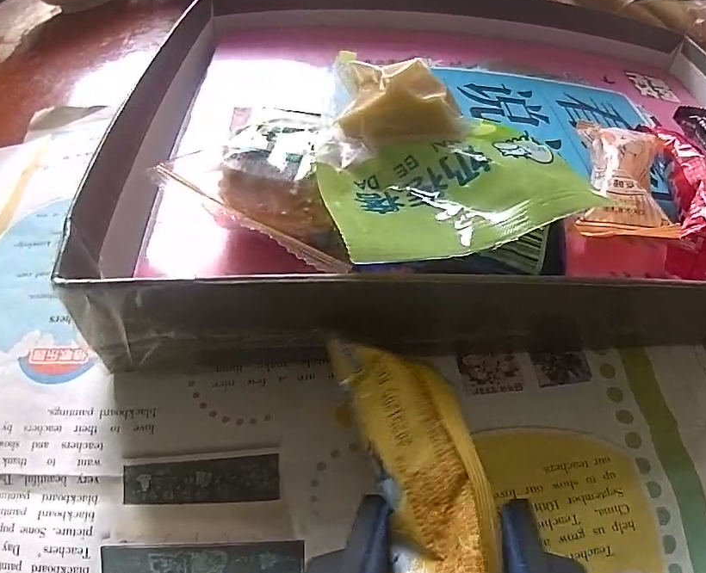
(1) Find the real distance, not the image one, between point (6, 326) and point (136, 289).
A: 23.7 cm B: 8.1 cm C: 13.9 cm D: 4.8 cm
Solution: B
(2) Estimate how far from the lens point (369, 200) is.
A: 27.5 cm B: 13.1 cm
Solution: B
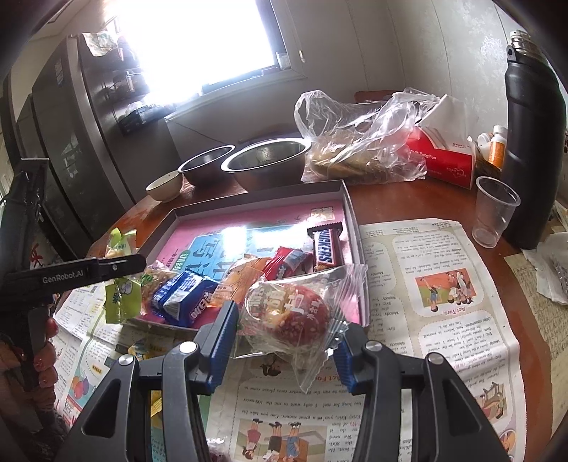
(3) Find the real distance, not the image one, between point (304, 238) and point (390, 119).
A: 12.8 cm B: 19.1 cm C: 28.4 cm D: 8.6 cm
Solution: B
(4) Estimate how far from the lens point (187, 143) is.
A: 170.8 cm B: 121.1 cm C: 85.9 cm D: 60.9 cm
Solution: B
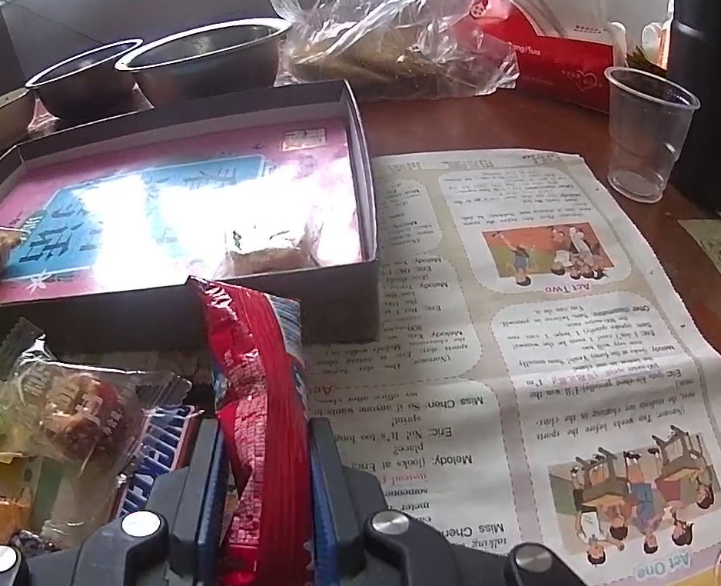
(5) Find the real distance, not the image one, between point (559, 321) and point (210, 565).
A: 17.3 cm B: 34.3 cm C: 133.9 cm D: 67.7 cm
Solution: A
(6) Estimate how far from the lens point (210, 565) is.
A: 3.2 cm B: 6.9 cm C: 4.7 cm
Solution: B
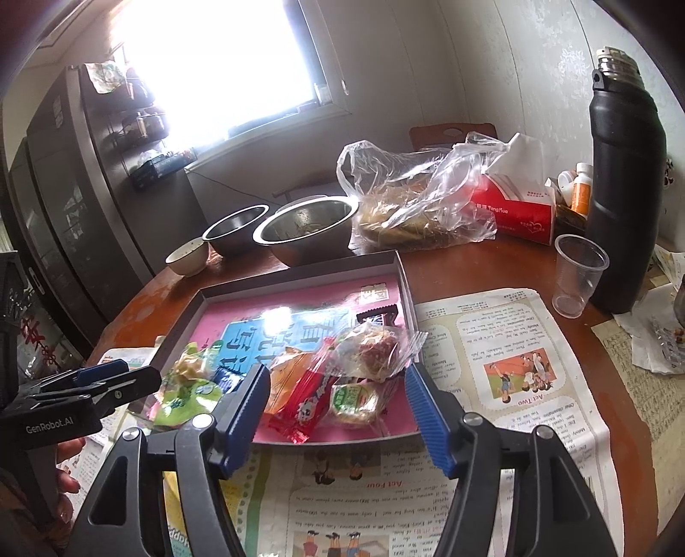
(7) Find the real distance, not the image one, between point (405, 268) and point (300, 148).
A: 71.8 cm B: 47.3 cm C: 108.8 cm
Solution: C
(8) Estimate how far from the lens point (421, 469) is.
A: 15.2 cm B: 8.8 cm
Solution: A
